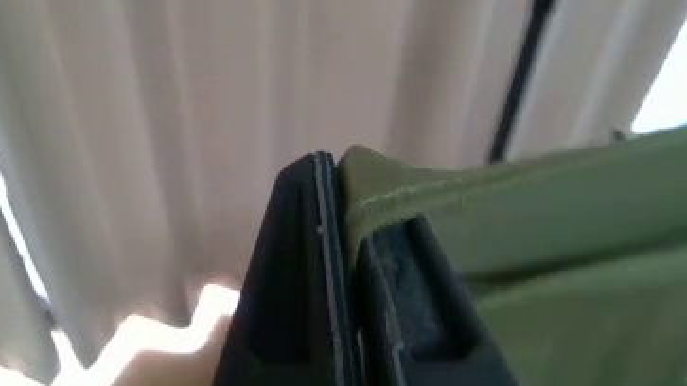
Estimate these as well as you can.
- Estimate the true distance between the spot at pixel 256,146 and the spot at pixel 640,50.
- Roughly 83.7 centimetres
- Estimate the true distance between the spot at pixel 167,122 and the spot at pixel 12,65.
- Roughly 22.0 centimetres
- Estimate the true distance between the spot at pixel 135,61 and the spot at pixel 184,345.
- Roughly 59.6 centimetres
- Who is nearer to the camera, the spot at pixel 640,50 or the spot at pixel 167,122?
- The spot at pixel 167,122
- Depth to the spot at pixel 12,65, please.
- Roughly 69.4 centimetres
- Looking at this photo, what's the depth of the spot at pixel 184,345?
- Roughly 114.3 centimetres
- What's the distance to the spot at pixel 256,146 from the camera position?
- Roughly 96.2 centimetres
